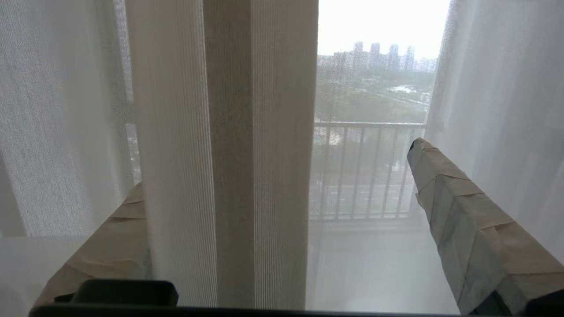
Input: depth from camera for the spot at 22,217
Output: 1151 millimetres
